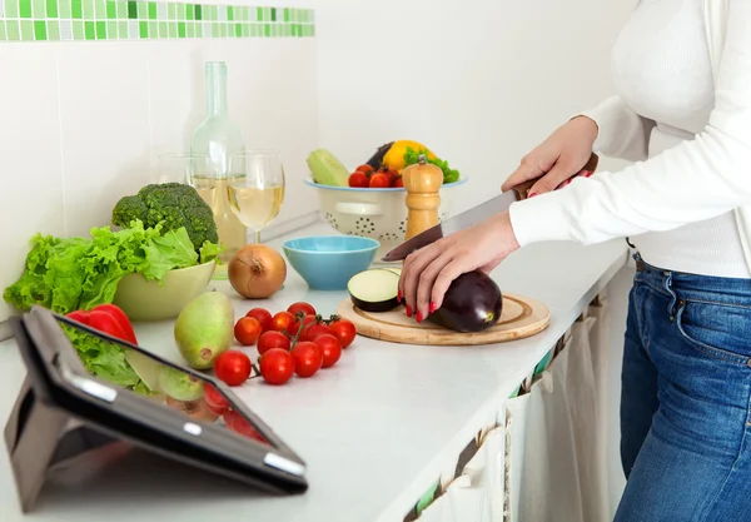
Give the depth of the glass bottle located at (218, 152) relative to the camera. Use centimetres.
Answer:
The glass bottle located at (218, 152) sits about 209 centimetres away.
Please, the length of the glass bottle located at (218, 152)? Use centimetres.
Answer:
It's 30 centimetres long.
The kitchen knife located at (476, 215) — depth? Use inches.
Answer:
74 inches.
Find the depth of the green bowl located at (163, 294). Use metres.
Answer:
I'd estimate 1.80 metres.
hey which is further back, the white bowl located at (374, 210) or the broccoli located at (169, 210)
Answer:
Farther: the white bowl
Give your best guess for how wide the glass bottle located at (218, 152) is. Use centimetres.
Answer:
I'd estimate 7 centimetres.
